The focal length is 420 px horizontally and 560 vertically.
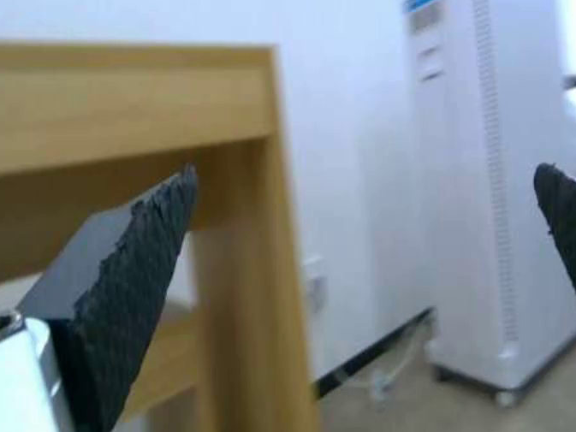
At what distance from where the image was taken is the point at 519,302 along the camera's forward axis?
110.8cm

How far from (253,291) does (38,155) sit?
1.070 ft

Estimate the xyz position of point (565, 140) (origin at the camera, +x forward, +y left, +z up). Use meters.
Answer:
(1.211, -0.879, 0.178)

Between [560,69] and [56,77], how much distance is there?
4.401 feet

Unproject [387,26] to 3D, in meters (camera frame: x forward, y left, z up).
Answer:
(1.587, -0.396, 0.567)

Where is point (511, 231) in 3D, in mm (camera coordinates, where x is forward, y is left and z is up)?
(1079, -613, -32)

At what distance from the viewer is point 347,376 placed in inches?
58.85

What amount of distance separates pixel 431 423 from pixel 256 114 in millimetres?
920

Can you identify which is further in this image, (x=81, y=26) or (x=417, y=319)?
(x=417, y=319)

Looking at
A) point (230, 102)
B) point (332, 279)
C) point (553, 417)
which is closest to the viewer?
point (230, 102)

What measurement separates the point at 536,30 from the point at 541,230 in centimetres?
44.6

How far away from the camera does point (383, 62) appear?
1.576 m

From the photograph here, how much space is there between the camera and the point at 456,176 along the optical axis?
3.639 ft

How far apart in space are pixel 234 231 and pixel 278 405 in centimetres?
21.6

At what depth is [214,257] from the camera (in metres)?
0.758

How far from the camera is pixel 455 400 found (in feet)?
3.977

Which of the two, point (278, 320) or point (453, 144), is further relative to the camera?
point (453, 144)

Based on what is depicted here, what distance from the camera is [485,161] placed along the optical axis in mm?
1029

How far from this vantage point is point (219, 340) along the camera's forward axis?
78.3 cm

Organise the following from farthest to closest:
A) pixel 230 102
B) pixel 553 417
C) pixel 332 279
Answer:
pixel 332 279, pixel 553 417, pixel 230 102

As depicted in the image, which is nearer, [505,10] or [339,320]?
[505,10]

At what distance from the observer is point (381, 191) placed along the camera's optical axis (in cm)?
158.1

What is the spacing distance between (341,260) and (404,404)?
418mm
